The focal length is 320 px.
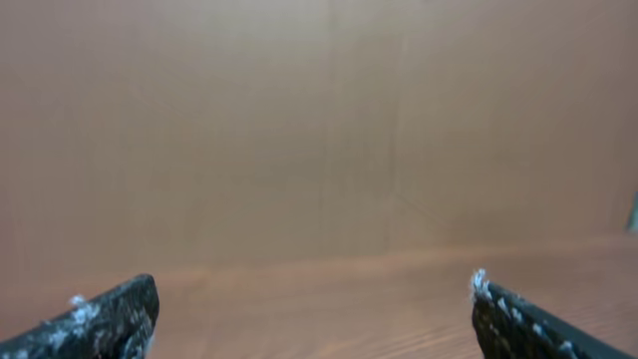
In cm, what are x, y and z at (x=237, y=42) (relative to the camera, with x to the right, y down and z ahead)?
(-14.3, -23.8, 55.9)

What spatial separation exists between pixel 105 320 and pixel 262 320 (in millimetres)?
427

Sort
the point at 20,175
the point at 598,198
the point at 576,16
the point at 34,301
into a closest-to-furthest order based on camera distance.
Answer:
the point at 34,301, the point at 20,175, the point at 576,16, the point at 598,198

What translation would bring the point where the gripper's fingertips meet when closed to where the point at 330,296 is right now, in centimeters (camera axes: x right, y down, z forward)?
(1.8, 15.5, 42.9)

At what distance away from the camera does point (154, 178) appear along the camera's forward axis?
1.892 ft

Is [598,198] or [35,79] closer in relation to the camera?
[35,79]

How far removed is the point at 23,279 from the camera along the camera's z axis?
0.56 m

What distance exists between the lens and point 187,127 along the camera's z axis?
0.57 m

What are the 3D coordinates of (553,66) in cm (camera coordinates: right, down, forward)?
(50.7, -24.7, 69.6)

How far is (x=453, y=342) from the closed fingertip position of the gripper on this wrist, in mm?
413

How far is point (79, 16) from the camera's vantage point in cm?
50.3

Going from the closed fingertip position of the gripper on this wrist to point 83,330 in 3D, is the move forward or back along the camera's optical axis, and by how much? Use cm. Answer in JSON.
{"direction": "back", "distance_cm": 3.0}

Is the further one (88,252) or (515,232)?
(515,232)

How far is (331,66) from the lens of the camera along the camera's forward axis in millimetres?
600

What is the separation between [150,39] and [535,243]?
880mm

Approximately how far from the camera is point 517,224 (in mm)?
762

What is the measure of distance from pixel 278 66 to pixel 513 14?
1.613 feet

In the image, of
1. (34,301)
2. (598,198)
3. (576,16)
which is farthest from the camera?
(598,198)

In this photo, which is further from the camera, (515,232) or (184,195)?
(515,232)

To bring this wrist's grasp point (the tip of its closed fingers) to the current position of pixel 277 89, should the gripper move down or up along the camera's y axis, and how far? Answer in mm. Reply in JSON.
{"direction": "up", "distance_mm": 199}

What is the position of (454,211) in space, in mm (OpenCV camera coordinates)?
(298, 71, 719)

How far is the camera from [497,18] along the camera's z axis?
0.65 metres

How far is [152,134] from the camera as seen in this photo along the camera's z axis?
0.56m

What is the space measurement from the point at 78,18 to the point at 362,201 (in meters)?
0.58

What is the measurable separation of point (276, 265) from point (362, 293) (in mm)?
177

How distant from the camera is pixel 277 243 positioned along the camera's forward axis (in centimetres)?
64.9

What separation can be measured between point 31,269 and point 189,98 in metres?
0.41
